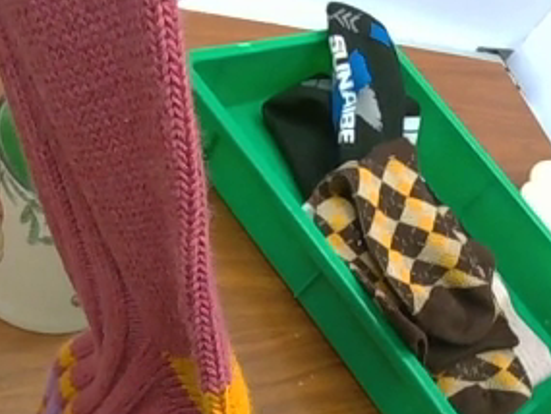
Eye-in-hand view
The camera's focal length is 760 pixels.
Prompt: Could you estimate how far the checkered sock near (418, 250) is from the camera in cm?
Response: ~54.7 cm.

Prompt: Now determine: the maroon sock near (80, 134) or the black sock near (312, 134), which is farther from the camera?
Response: The black sock.

Prompt: Estimate how far from the lens the green bin near (283, 211) is. [cm]
Response: ~51.1 cm.

Prompt: i need the depth for the cup near (10, 240)
[cm]
Response: ~38.2 cm.

Prompt: Give me the depth of pixel (101, 407). [cm]
Response: ~17.0 cm.

Prompt: From where the camera is, is pixel (99, 188) the more distant one compared to pixel (472, 66)? Answer yes or no.
Response: No.

